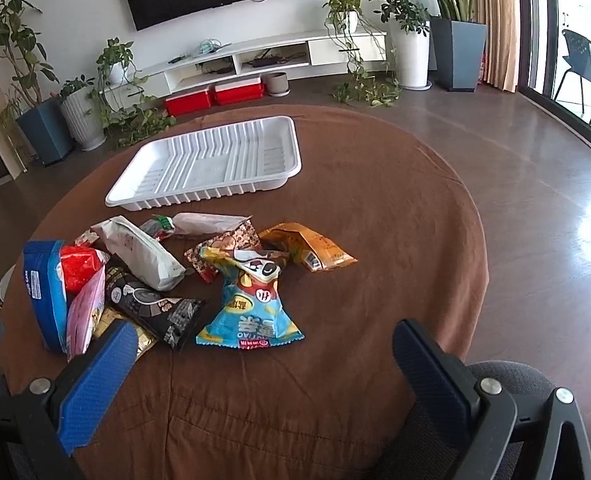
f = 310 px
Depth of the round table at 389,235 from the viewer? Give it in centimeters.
27.9 cm

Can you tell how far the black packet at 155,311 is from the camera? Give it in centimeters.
22.4 cm

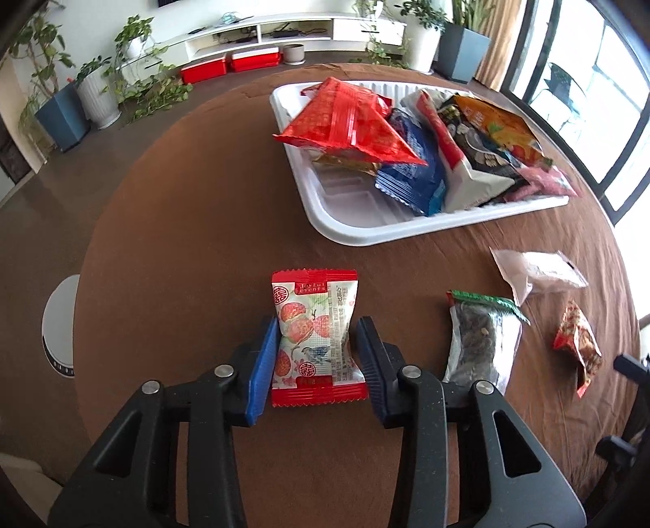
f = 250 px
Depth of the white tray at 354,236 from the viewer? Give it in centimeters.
12.8 cm

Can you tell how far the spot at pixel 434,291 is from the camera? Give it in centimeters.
15.0 cm

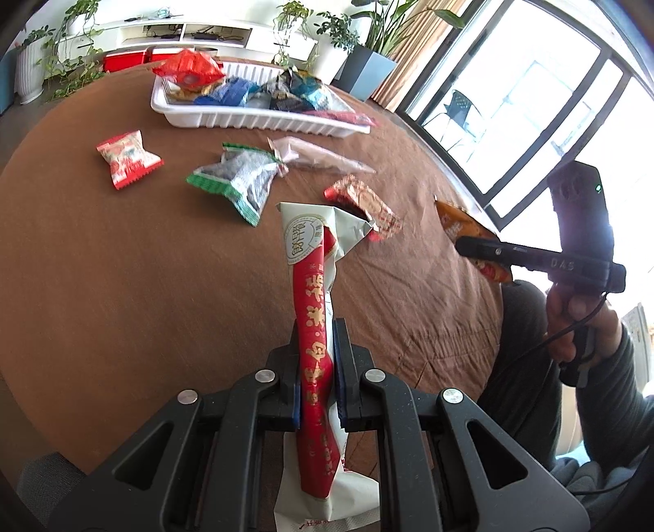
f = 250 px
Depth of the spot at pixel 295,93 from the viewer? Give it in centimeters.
32.2 cm

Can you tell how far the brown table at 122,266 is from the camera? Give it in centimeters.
12.6 cm

